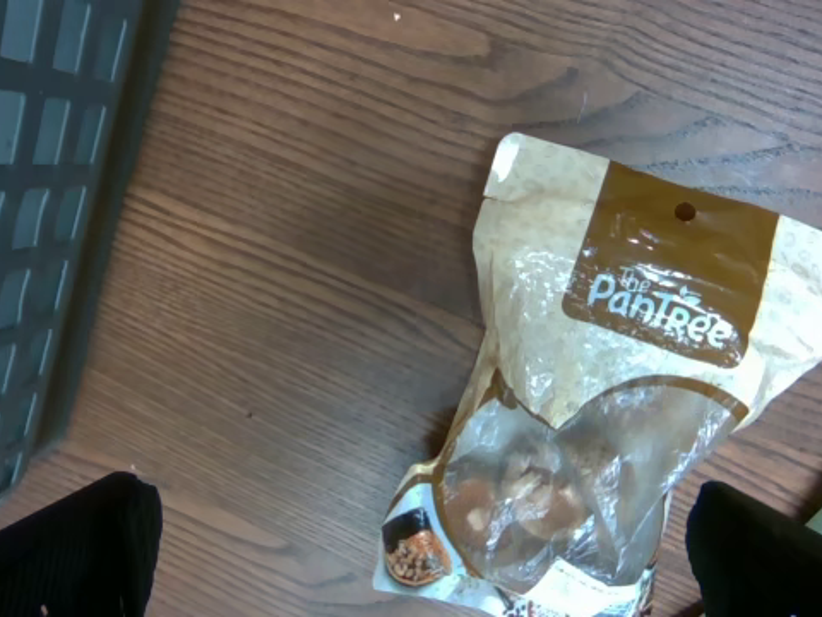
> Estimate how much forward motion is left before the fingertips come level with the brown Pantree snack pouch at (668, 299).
approx. 12.1 cm
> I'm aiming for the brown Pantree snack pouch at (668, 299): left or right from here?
right
